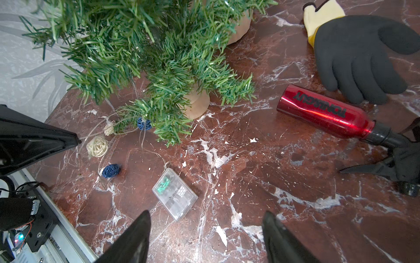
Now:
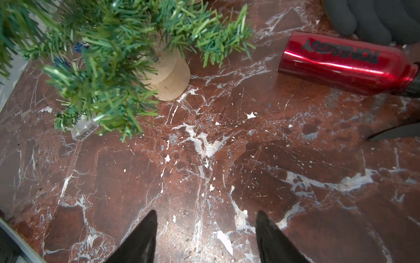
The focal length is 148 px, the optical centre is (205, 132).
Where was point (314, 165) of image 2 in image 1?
[297, 185]
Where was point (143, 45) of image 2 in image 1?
[187, 92]
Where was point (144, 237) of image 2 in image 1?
on the gripper
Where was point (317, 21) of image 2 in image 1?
[312, 75]
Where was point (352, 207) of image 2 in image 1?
[322, 221]
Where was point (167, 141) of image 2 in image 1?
[185, 151]
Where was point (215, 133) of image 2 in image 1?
[224, 150]
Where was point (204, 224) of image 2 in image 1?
[207, 219]
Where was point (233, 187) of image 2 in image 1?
[233, 193]
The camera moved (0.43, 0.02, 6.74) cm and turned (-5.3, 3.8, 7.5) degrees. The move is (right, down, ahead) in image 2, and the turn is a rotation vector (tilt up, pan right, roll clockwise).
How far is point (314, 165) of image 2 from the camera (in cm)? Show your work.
Match in image 1: (297, 185)
Lens distortion: small
With the camera's turn undone = (297, 185) rotated by (5.3, -3.8, -7.5) degrees = (287, 157)
Disparity in x = 287 − 314 = -27 px
Pixels from centre = 287 − 205 = 82 px
Depth = (focal length × move right − pixels from centre × move ahead) / disparity = (148 × 0.43 − 82 × 6.74) / (-27) = (63.64 − 552.68) / (-27) = -489.04 / (-27) = 18.1 cm
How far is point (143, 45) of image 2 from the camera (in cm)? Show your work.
Match in image 1: (187, 92)
Lens distortion: small, but non-square pixels can throw off triangulation
Estimated depth ≈ 11.0 cm
